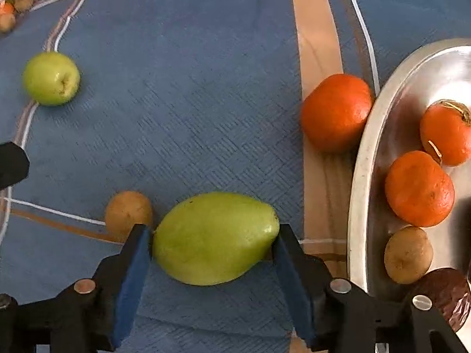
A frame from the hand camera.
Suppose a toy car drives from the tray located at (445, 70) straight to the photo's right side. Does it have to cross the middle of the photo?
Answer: no
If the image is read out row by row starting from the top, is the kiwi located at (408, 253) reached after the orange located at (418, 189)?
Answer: yes
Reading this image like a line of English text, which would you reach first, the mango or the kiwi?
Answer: the mango
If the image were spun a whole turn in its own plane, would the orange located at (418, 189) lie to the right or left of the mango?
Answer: right
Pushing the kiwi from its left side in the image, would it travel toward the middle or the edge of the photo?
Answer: the edge
